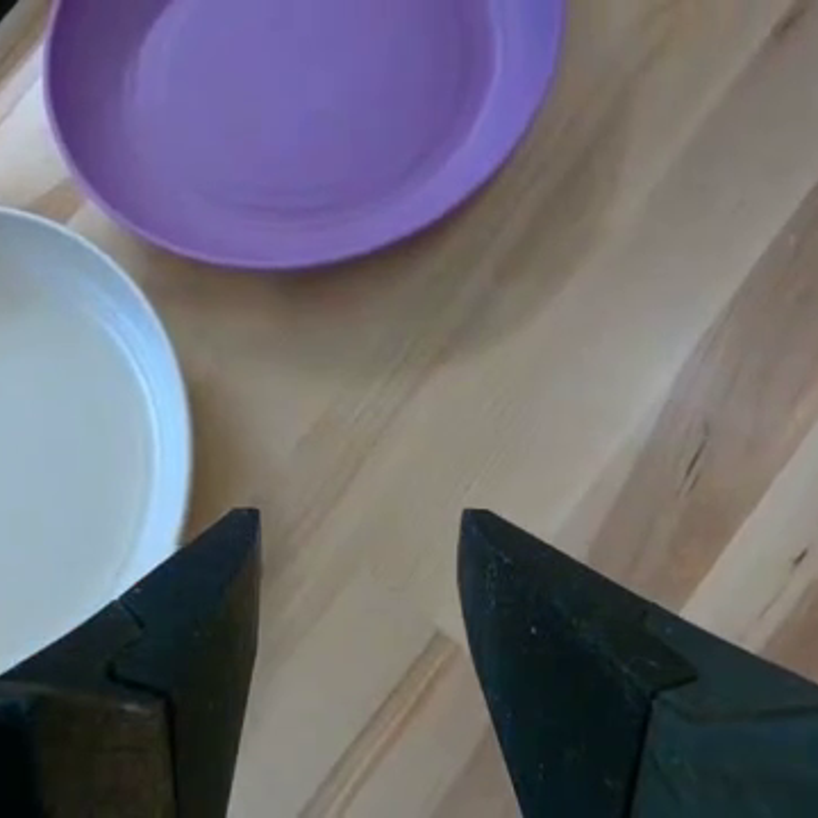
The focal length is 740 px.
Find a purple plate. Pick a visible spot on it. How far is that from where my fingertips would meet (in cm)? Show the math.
Where the fingertips would meet: at (370, 544), depth: about 11.0 cm
Purple plate: at (285, 126), depth: about 28.9 cm
Forward = object depth - fingertip depth = 28.9 - 11.0 = 17.9 cm
Right of the fingertips: about -1.7 cm
Down from the fingertips: about -13.3 cm
Straight-line distance = sqrt(forward^2 + right^2 + down^2) = sqrt(17.9^2 + (-1.7)^2 + (-13.3)^2) = 22.4 cm
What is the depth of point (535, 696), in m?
0.080
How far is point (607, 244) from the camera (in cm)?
26.3
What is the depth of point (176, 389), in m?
0.244
